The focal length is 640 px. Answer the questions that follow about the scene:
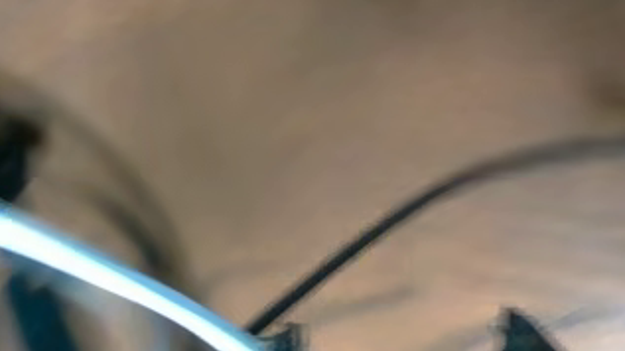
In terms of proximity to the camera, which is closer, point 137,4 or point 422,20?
point 422,20

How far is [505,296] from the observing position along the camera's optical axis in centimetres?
23.6

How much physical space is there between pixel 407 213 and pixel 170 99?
246 millimetres

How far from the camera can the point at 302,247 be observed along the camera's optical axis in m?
0.337

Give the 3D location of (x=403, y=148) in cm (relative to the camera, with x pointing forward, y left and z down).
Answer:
(27.9, -4.1, -1.2)

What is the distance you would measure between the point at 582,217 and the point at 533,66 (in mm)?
58

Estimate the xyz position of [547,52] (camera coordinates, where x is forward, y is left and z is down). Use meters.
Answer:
(0.222, -0.085, -0.045)

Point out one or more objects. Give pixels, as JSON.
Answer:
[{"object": "white cord", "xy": [56, 243]}]

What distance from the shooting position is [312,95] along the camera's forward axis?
0.334 m

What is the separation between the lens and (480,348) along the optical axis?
24.5 cm

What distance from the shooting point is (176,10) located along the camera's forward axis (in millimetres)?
464

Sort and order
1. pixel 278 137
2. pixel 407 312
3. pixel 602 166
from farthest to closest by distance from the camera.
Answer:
pixel 278 137 → pixel 407 312 → pixel 602 166

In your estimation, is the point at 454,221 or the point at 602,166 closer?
the point at 602,166

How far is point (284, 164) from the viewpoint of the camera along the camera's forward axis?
35.2 cm

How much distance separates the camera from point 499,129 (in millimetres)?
238

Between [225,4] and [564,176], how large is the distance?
0.859 ft

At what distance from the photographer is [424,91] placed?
0.270 m

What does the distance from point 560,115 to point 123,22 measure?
418 millimetres
